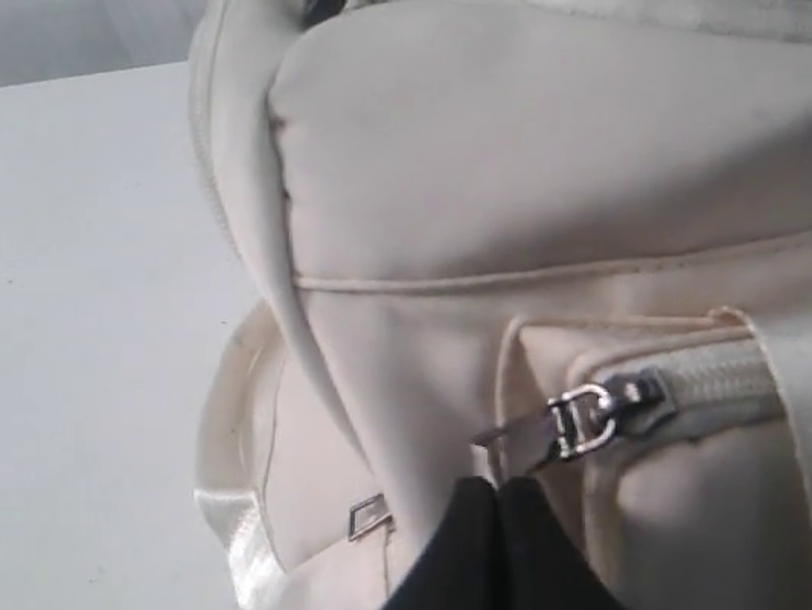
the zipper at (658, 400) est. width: 1.2 cm
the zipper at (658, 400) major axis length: 5.0 cm
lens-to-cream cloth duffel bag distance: 12.2 cm
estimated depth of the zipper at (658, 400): 10.9 cm
